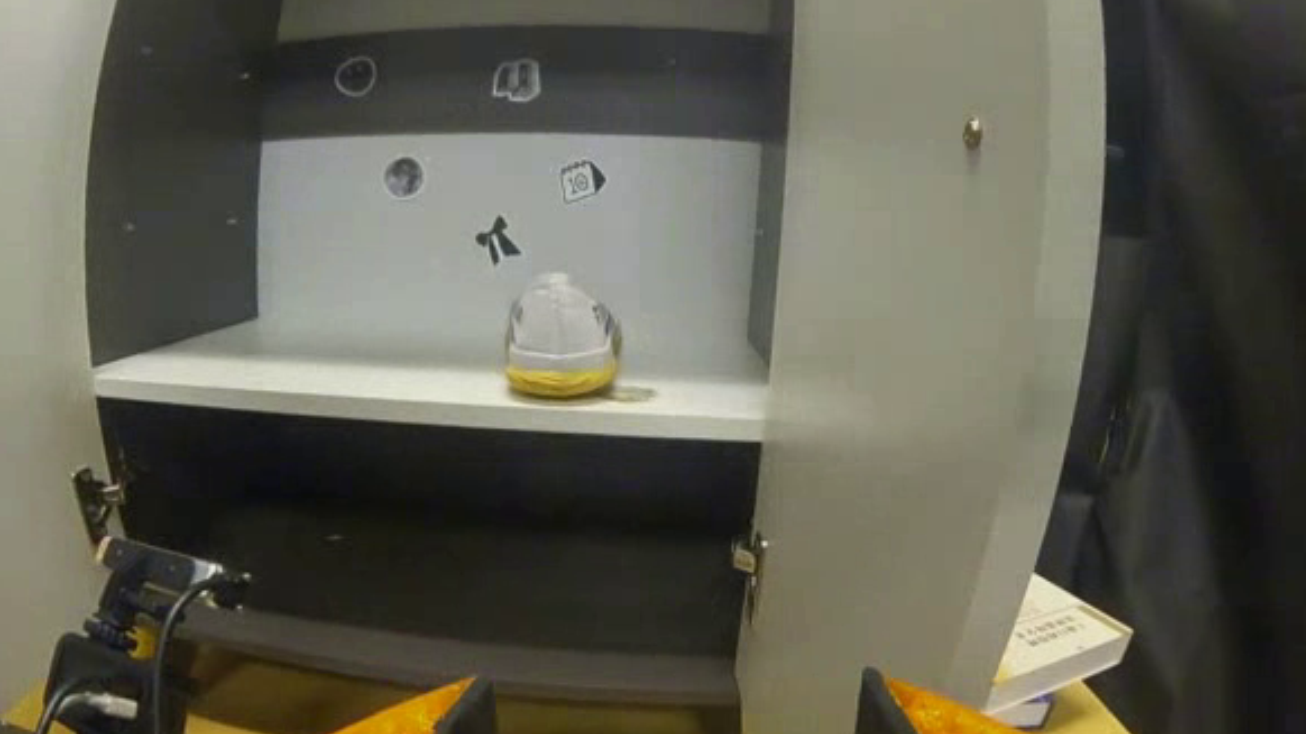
[request] Please state where the small domed jar is relative to the camera as three numbers (x, y, z) in cm, using axes x right, y up, z backward.
[reply] -6.7, 3.2, -39.5
